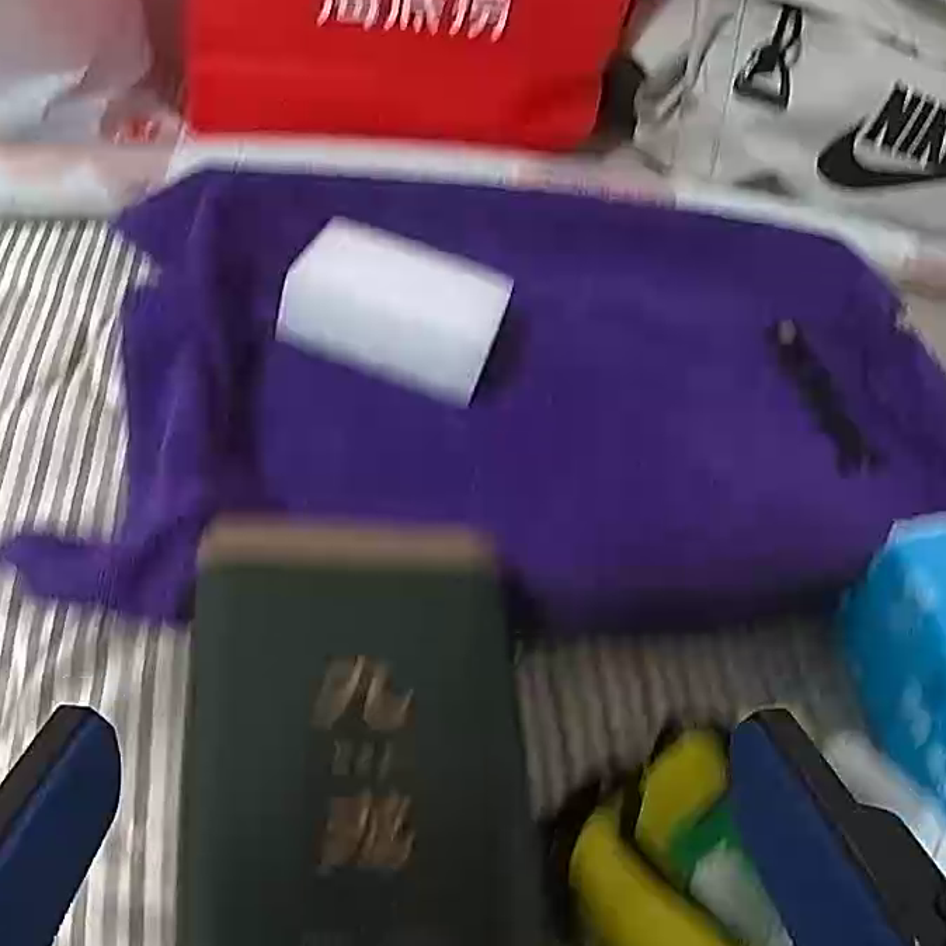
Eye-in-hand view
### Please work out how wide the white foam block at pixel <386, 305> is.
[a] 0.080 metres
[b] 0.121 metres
a

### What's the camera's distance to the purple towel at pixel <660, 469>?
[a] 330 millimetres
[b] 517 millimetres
a

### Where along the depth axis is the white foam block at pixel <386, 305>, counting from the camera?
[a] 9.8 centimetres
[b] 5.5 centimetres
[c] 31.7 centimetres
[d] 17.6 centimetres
c

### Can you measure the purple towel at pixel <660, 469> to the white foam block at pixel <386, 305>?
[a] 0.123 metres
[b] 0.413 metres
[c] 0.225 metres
a

